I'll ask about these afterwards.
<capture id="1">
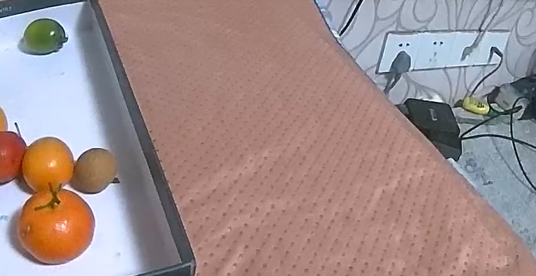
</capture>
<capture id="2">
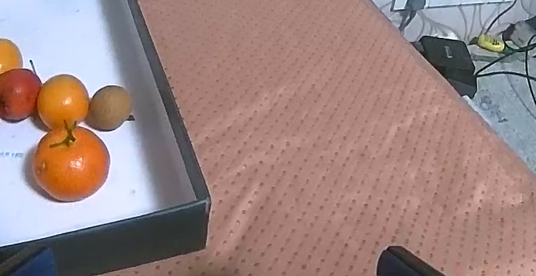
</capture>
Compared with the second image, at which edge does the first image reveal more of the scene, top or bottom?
Top

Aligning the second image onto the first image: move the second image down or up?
Down

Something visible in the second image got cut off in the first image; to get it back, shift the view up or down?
Down

